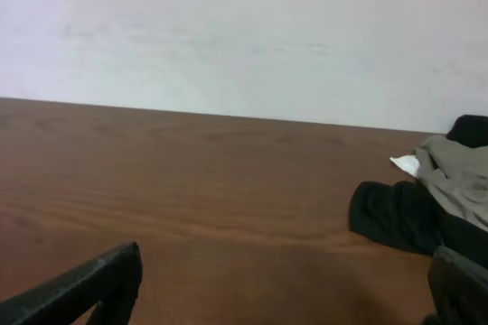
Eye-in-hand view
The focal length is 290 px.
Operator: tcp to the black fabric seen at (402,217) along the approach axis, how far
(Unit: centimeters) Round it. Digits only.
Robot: 22
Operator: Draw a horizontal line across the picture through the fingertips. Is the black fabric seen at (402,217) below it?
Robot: no
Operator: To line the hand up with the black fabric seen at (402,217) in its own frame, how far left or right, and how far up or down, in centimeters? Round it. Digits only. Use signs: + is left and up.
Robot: -14, -13
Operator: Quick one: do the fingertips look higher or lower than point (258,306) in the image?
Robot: higher
